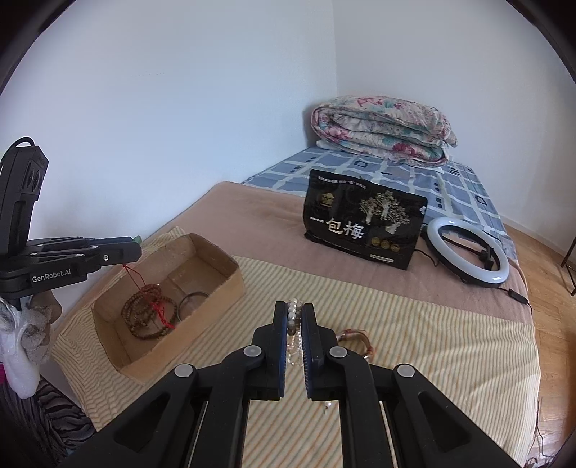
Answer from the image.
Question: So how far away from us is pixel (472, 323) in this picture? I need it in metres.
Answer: 0.276 metres

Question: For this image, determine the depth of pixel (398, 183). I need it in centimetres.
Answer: 75.1 centimetres

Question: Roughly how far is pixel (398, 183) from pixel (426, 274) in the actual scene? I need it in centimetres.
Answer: 49.6 centimetres

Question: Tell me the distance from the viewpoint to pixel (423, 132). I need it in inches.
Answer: 31.1 inches

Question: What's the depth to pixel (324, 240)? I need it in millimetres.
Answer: 462 millimetres

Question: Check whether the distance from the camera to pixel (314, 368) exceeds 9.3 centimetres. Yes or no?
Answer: No

